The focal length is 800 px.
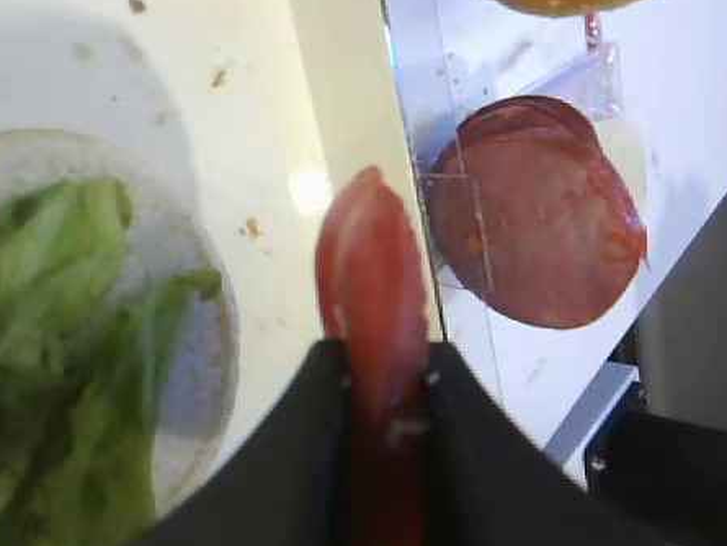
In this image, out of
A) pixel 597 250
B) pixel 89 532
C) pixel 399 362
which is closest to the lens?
pixel 399 362

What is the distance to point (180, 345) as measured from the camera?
17.2 centimetres

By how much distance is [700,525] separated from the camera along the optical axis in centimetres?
43.0

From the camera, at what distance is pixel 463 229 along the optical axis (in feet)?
0.811

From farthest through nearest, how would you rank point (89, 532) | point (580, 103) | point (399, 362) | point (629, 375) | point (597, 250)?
point (629, 375), point (580, 103), point (597, 250), point (89, 532), point (399, 362)

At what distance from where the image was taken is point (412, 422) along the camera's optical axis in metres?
0.107

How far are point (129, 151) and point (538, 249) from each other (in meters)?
0.120

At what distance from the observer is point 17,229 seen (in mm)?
138

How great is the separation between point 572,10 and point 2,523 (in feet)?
0.588

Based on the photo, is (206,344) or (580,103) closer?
(206,344)

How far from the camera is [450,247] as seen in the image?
0.831 feet

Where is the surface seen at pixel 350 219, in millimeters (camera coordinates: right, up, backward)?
(-2, 8, -117)

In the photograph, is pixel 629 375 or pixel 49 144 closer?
pixel 49 144

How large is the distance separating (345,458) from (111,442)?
2.61 inches

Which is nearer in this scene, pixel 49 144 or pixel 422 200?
pixel 49 144

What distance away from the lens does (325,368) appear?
0.107 meters

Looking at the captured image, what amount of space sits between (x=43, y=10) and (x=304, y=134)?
0.079m

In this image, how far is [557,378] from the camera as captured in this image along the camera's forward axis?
377 millimetres

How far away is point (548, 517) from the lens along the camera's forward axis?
0.073 m

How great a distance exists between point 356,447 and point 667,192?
16.33 inches

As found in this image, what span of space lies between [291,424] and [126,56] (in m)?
0.112

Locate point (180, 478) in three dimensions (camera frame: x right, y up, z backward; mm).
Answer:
(-41, -46, -185)

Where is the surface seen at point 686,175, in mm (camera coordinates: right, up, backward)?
(205, 62, -502)
